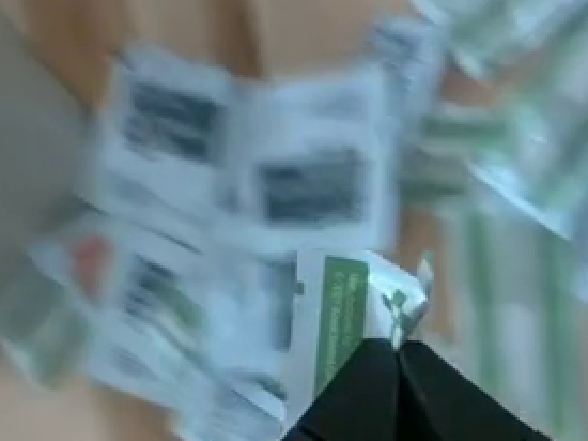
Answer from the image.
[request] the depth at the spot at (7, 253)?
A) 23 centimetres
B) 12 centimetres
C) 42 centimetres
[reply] A)
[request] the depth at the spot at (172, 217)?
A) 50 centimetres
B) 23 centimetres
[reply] B)
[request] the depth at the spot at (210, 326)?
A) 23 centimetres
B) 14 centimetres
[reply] A)
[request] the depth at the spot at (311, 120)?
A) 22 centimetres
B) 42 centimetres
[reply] A)
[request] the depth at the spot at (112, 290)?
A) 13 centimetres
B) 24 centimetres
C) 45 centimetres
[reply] B)
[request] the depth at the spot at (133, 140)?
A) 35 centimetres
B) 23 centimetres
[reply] B)
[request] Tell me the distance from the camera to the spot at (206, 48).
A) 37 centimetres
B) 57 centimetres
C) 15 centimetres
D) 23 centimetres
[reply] D)
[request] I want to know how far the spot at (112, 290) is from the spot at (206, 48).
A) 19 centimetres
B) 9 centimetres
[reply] B)
